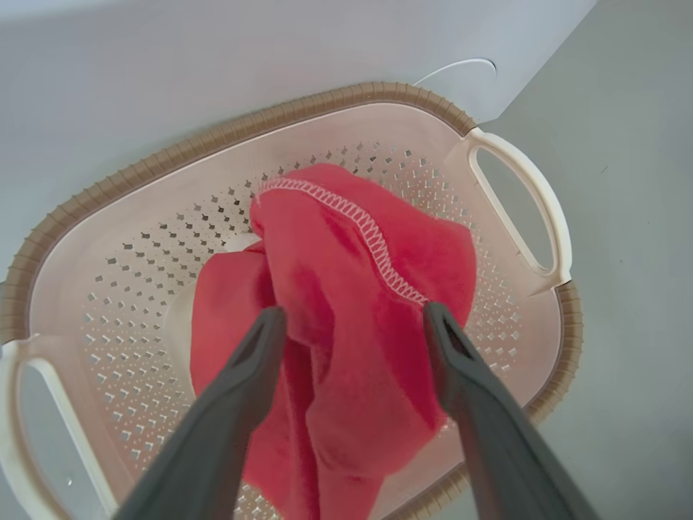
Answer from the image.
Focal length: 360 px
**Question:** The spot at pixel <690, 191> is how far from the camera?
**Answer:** 36.2 cm.

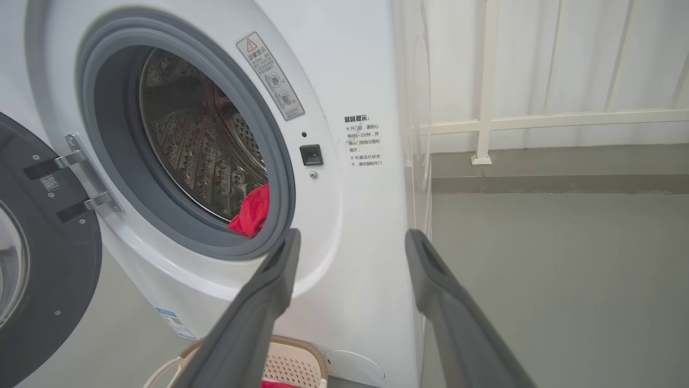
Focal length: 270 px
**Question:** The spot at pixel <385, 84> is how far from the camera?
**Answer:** 19.3 cm.

